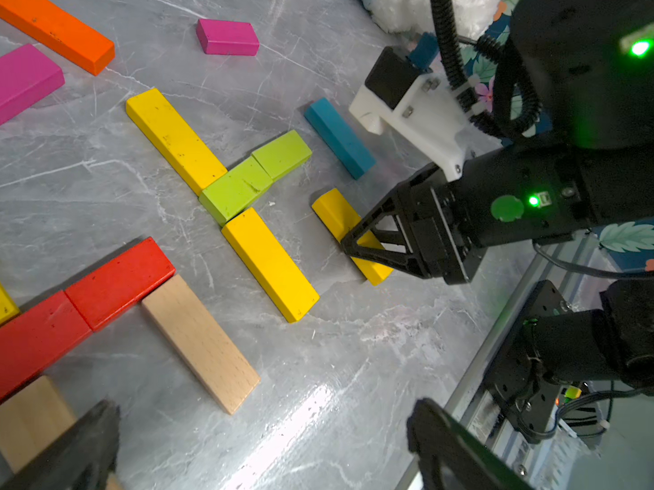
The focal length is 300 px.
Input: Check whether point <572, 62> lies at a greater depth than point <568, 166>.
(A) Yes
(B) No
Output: B
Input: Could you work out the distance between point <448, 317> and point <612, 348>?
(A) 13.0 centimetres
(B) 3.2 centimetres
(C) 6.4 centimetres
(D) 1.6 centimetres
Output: A
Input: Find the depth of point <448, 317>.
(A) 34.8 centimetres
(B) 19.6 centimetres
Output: A
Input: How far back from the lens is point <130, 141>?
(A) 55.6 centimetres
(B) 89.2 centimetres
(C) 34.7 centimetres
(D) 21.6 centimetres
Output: D
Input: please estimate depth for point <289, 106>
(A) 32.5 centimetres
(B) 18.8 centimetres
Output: A
